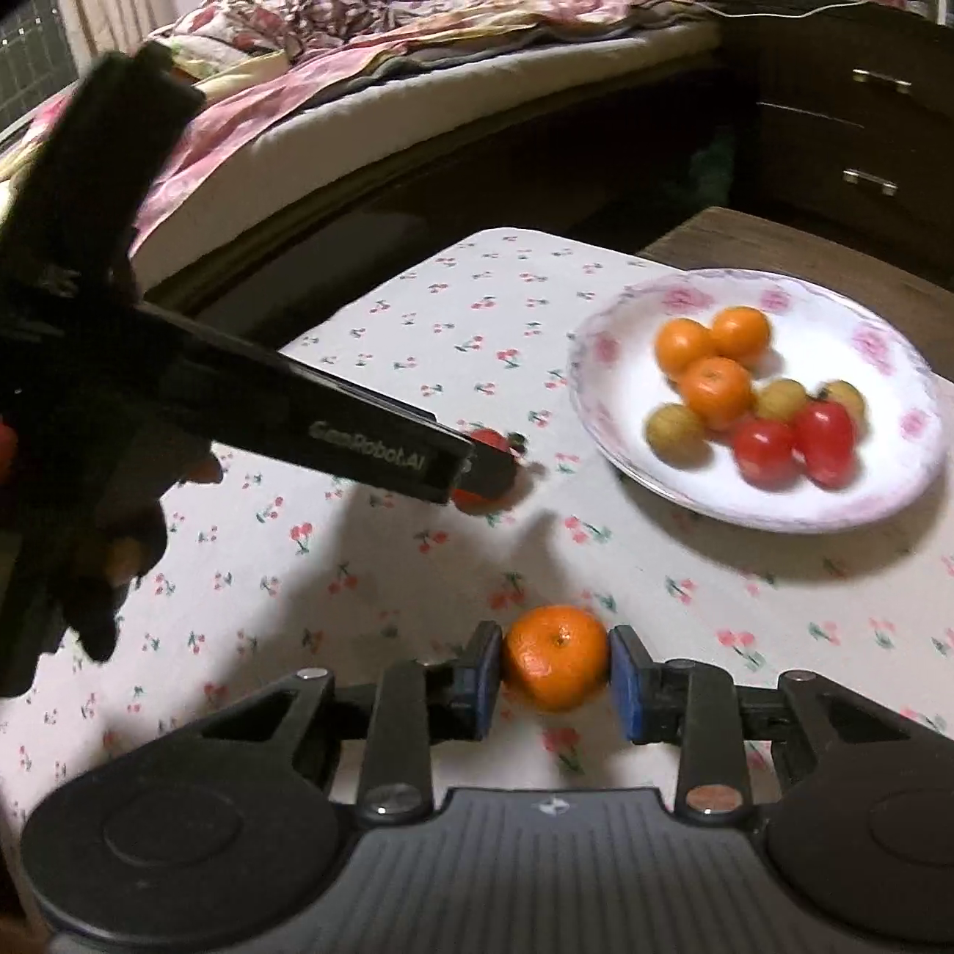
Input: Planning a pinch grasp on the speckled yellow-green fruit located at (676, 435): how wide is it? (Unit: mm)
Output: A gripper closing on the speckled yellow-green fruit located at (676, 435) needs an opening of about 26 millimeters.
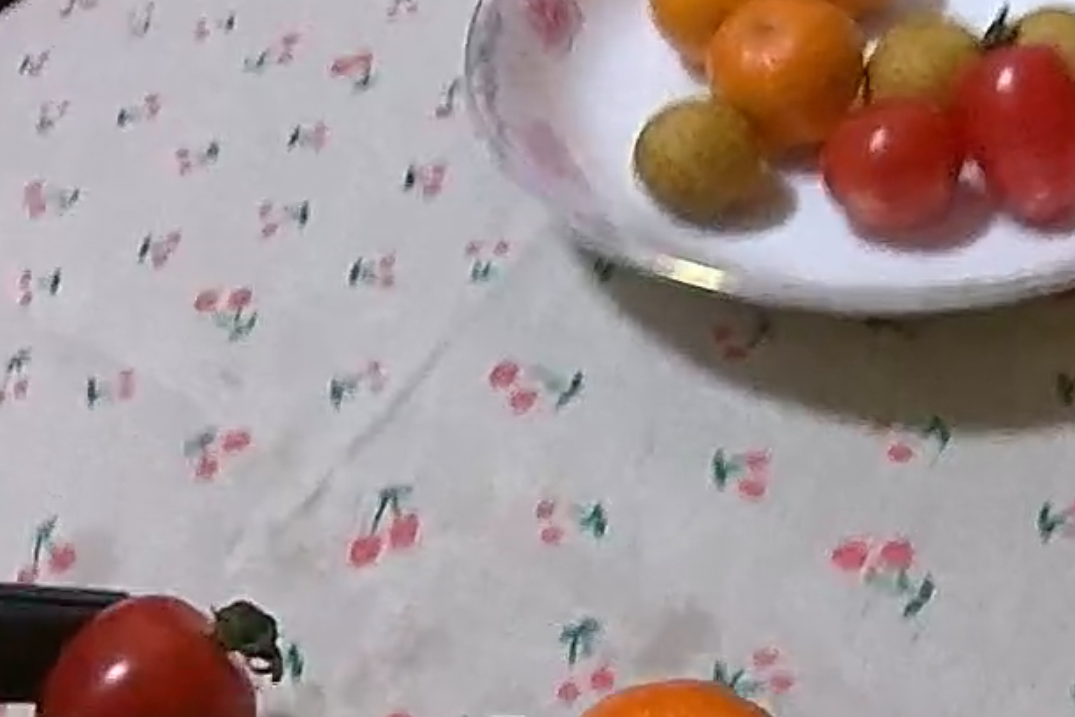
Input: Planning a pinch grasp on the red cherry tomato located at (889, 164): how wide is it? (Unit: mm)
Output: A gripper closing on the red cherry tomato located at (889, 164) needs an opening of about 28 millimeters.
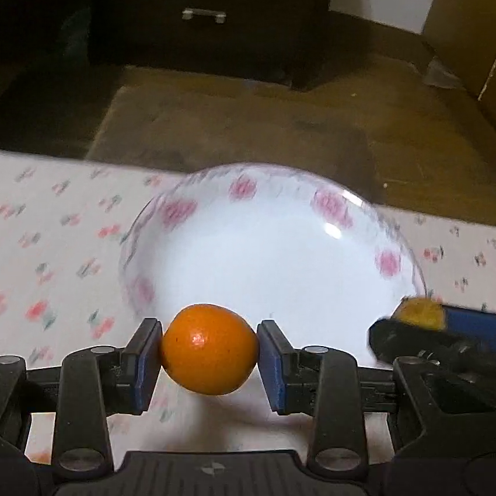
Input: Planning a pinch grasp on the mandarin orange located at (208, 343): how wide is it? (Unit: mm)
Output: A gripper closing on the mandarin orange located at (208, 343) needs an opening of about 31 millimeters.
